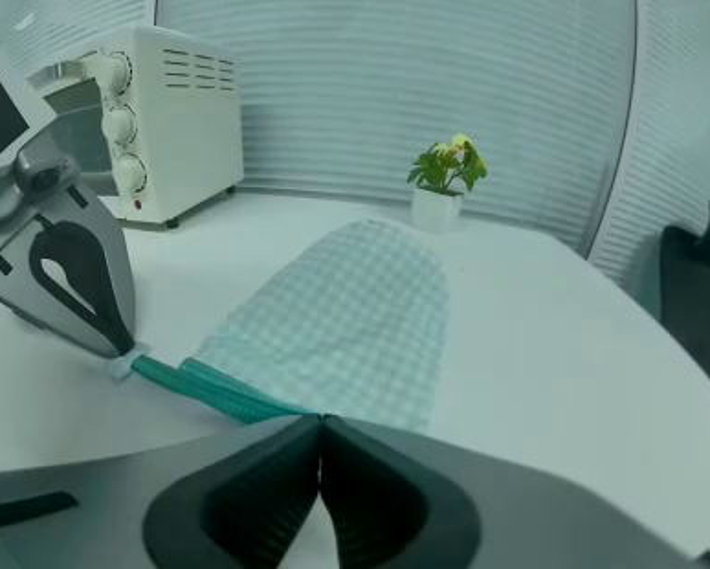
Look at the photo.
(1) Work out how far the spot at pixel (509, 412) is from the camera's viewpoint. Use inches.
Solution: 6 inches
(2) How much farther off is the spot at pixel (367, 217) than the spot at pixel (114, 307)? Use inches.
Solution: 13 inches
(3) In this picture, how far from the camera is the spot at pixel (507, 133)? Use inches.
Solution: 20 inches
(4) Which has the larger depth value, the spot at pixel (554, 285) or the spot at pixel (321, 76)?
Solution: the spot at pixel (321, 76)
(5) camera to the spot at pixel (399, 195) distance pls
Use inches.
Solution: 23 inches
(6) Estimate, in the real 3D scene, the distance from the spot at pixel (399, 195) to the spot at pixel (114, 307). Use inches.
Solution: 21 inches
